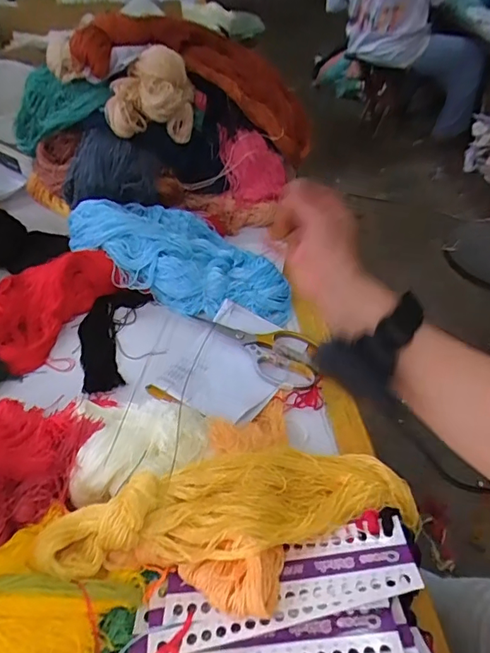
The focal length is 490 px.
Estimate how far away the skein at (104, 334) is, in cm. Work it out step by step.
Edges: (123, 290), (89, 395)
Real span ≈ 16.4 cm
Apparent span = √((123 − 89)² + (395 − 290)²) = 110 px
Distance = focal length × real span ÷ apparent span = 490 × 16.4 ÷ 110 = 73.1 cm
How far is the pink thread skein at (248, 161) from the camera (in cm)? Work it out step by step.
Edges: (252, 130), (252, 204)
Real span ≈ 14.3 cm
Apparent span = 204 − 130 = 74 px
Distance = focal length × real span ÷ apparent span = 490 × 14.3 ÷ 74 = 94.7 cm
